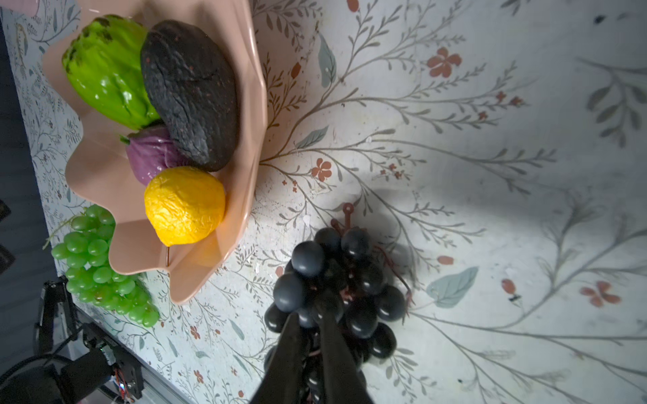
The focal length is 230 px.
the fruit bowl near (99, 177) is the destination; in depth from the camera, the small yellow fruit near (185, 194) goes farther
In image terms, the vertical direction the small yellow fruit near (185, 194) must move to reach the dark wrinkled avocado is up.
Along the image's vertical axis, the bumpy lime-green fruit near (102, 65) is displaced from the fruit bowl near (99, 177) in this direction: up.
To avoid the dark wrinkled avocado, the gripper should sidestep right.
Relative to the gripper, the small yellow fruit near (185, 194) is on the left.
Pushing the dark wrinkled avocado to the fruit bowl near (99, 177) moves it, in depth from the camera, farther
